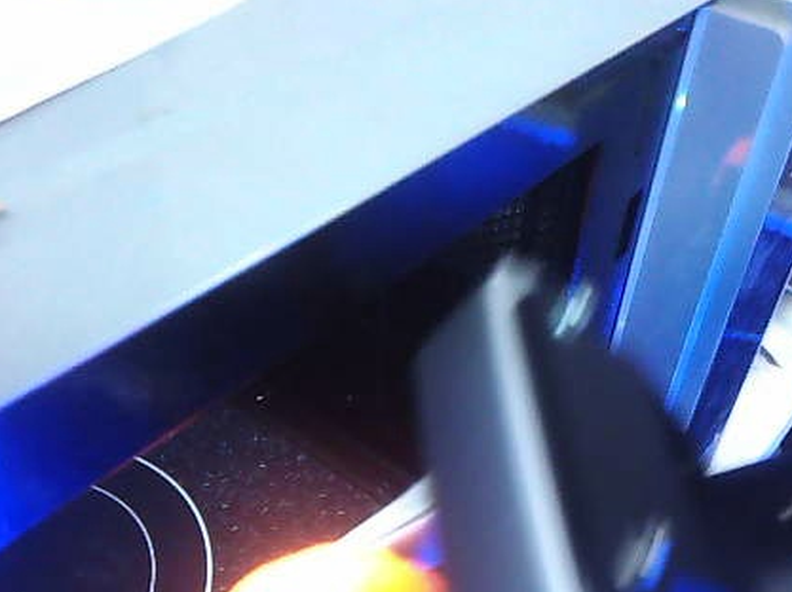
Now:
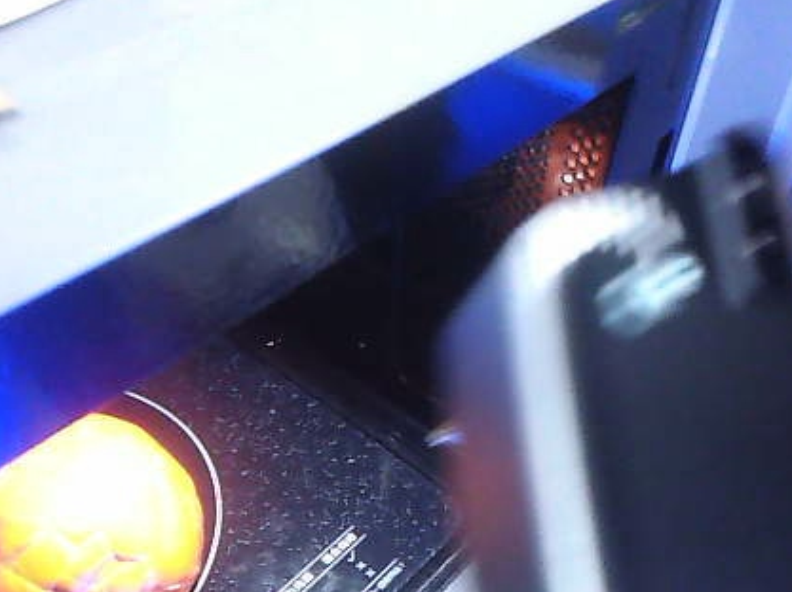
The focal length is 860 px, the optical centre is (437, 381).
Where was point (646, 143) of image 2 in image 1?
[616, 202]
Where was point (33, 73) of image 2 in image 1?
[20, 173]
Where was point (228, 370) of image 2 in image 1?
[218, 426]
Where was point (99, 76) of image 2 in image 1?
[84, 175]
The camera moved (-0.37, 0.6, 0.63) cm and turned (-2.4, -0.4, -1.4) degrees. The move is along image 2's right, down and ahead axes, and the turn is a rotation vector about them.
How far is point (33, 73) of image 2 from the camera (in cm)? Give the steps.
Same point in image 1: (20, 173)
Lens distortion: small
Corrected for the turn = (20, 173) rotated by (2.4, 0.4, 1.4) degrees = (28, 125)
Disparity in y = 125 - 73 = 52 px
Pixels from centre = 125 - 381 = -256 px
Depth = (focal length × move down - pixels from centre × move ahead) / disparity = (860 × 0.6 - (-256) × 0.63) / 52 = (516 - (-161.28)) / 52 = 677.28 / 52 = 13.0 cm
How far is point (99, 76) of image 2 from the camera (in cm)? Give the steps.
Same point in image 1: (84, 175)
Lens distortion: small
Corrected for the turn = (84, 175) rotated by (2.4, 0.4, 1.4) degrees = (93, 129)
Disparity in y = 129 - 76 = 53 px
Pixels from centre = 129 - 381 = -252 px
Depth = (focal length × move down - pixels from centre × move ahead) / disparity = (860 × 0.6 - (-252) × 0.63) / 53 = (516 - (-158.76)) / 53 = 674.76 / 53 = 12.7 cm
